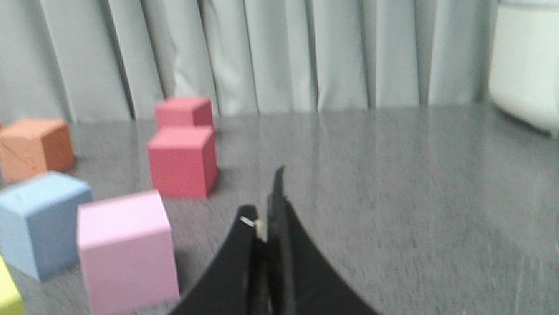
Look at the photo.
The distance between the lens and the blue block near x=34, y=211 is 368 mm.
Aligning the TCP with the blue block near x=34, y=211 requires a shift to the left.
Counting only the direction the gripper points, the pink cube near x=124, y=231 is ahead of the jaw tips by 178 mm.
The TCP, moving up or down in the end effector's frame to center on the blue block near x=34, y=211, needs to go 132 mm down.
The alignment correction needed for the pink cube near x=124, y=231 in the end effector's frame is 99 mm left and 123 mm down.
